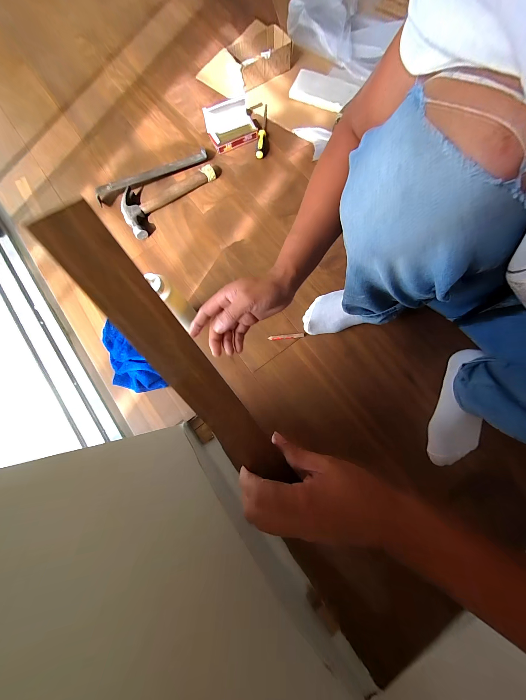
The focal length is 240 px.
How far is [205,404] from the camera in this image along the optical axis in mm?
206

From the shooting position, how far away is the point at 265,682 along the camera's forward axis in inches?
12.50

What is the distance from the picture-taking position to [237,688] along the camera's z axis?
313 mm

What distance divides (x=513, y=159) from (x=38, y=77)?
1304 mm

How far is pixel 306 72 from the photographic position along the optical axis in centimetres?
71.4

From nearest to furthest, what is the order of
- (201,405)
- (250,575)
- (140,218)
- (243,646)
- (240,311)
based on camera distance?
(201,405), (240,311), (243,646), (250,575), (140,218)

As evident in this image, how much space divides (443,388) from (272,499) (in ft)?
1.704

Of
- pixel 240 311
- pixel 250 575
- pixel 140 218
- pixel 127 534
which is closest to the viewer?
pixel 240 311

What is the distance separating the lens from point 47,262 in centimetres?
63.6

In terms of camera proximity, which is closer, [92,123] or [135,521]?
[135,521]

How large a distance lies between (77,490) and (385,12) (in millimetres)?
1645

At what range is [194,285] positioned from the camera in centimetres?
62.6

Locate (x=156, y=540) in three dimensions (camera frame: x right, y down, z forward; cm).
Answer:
(-24.5, 43.7, 54.8)

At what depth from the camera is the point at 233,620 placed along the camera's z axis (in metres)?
0.407

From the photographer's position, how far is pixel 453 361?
1.764ft

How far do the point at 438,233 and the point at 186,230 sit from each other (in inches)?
25.13

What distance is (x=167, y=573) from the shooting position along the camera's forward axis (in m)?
0.495

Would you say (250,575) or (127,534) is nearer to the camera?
(250,575)

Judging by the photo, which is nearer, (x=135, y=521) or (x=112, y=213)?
(x=135, y=521)

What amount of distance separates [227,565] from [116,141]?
1.177 meters

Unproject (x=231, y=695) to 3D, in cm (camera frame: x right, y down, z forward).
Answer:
(-4.0, 44.1, 30.5)

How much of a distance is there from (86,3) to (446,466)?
1.812 m

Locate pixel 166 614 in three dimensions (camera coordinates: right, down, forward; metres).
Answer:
(-0.171, 0.471, 0.425)
